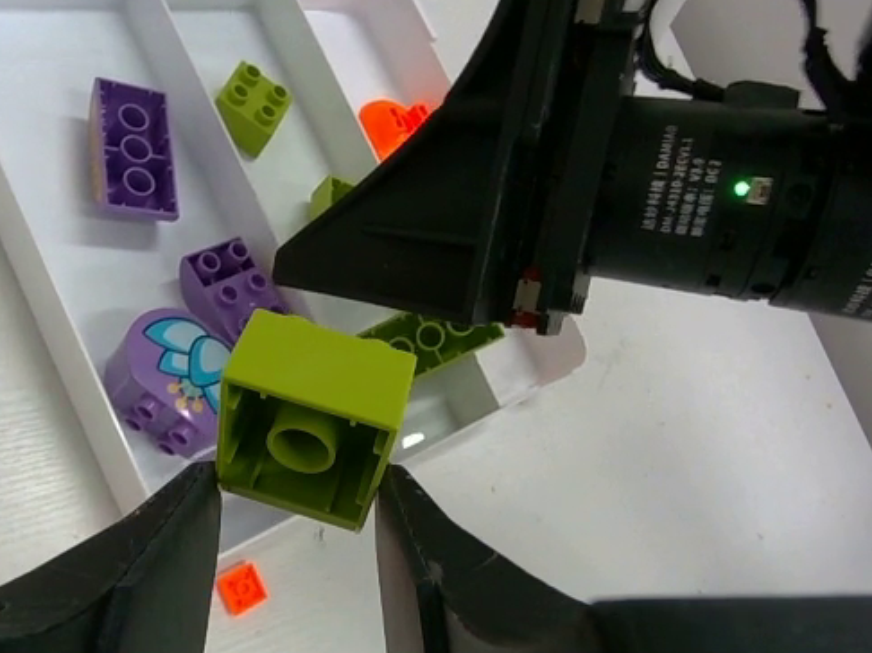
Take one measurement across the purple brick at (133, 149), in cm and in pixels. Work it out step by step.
Actual size ≈ 3.5 cm
Endpoints: (93, 152), (170, 147)
Size in pixels = √((170 - 93)² + (152 - 147)²) = 77 px
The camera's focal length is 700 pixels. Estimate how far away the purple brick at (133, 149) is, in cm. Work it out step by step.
Depth = focal length · actual size / size in pixels = 700 · 3.5 / 77 = 31.8 cm
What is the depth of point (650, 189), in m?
0.196
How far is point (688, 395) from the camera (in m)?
0.491
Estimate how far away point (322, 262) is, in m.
0.236
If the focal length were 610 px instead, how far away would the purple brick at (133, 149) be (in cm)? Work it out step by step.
Depth = focal length · actual size / size in pixels = 610 · 3.5 / 77 = 27.7 cm
